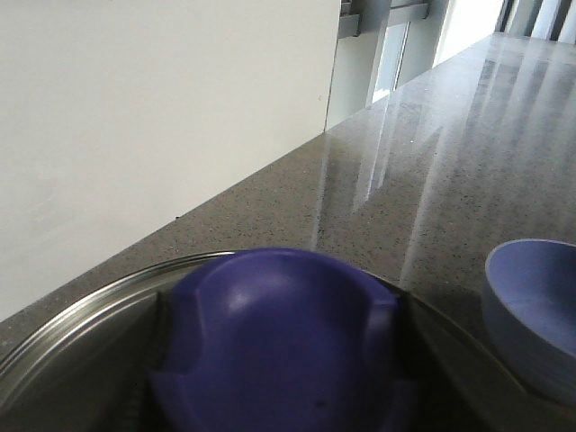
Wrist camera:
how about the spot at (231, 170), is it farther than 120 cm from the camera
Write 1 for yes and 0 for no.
0
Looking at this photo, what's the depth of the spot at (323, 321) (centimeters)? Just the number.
10.7
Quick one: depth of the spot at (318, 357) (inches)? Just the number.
3.9
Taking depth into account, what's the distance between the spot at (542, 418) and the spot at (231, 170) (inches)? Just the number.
19.4
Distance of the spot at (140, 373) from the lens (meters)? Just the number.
0.072
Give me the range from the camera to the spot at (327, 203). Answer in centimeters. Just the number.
54.3
